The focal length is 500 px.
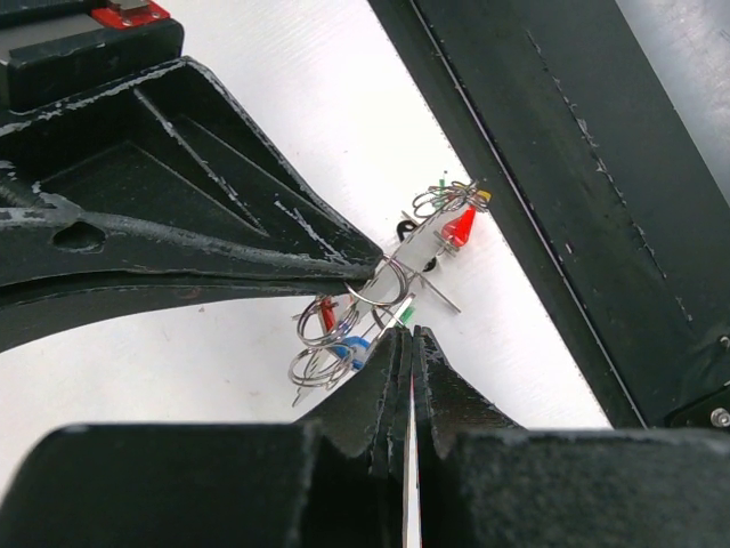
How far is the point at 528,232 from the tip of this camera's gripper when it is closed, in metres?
0.248

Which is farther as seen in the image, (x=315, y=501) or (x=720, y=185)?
(x=720, y=185)

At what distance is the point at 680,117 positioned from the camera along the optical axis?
343 millimetres

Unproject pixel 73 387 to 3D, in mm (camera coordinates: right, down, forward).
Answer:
(-237, 93, 428)

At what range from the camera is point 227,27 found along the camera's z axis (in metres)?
0.403

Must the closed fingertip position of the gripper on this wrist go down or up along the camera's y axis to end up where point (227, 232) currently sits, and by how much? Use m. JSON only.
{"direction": "up", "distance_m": 0.031}

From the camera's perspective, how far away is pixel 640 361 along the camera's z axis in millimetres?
349

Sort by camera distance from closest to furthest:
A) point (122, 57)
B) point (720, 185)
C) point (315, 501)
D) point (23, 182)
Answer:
point (315, 501), point (23, 182), point (122, 57), point (720, 185)

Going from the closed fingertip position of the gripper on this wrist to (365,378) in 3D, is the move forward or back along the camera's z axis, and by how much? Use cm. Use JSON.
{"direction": "back", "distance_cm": 4.7}

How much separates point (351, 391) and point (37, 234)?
0.070 m

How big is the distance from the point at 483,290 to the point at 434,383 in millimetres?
282

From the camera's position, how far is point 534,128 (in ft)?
1.186

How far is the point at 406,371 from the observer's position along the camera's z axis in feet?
0.347

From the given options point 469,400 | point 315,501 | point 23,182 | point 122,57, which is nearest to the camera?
point 315,501

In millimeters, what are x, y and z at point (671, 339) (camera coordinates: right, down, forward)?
(228, 49, 344)

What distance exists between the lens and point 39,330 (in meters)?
0.128

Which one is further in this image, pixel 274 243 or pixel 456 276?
pixel 456 276

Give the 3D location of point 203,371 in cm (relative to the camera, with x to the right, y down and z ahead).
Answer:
(-12.7, 7.8, 40.8)

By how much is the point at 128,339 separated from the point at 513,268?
312 mm

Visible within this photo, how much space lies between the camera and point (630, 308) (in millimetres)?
350

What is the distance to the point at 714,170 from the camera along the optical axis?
33.9 centimetres

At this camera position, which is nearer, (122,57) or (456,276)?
(122,57)

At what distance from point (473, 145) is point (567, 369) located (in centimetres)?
18.3

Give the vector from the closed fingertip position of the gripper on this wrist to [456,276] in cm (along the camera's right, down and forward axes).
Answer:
(5.5, -1.7, 22.4)

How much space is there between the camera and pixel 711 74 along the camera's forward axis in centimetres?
33.9

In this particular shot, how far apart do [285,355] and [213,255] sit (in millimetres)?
277

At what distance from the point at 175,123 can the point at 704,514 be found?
6.09 inches
